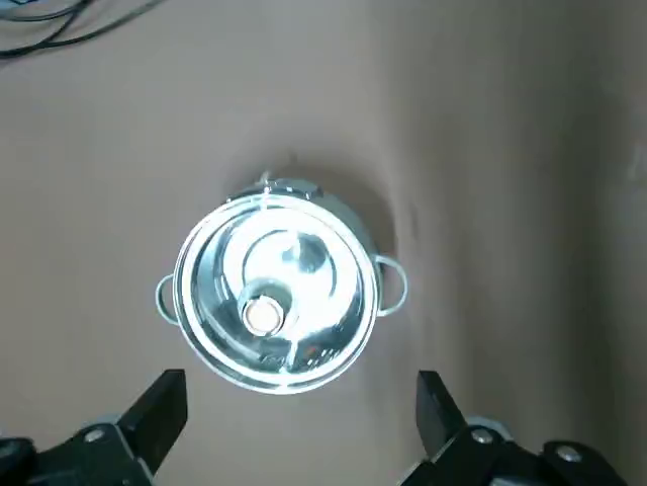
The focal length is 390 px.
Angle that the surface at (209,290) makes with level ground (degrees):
70
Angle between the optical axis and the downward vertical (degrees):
12
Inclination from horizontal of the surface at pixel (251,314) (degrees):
4
